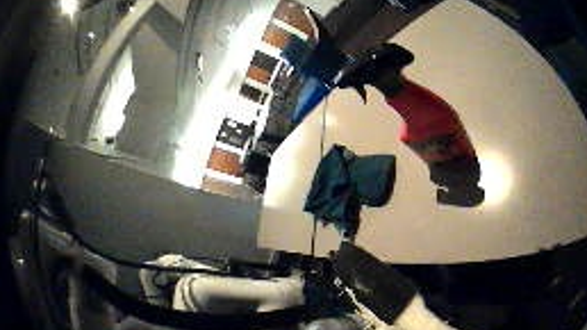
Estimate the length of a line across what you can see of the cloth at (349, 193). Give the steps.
Physical size: about 22.2 cm
Edges: (337, 228), (363, 157)
Size in the image = sqrt((363 - 337)^2 + (228 - 157)^2) = 76 px
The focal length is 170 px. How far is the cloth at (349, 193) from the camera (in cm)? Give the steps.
Distance from the camera = focal length * physical size / size in the image = 170 * 22.2 / 76 = 49.7 cm
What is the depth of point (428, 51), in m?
0.373
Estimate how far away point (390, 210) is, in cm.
40.4
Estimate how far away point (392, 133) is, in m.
0.454
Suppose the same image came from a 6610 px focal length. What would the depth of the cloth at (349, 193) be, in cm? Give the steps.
Distance from the camera = focal length * physical size / size in the image = 6610 * 22.2 / 76 = 1930.8 cm
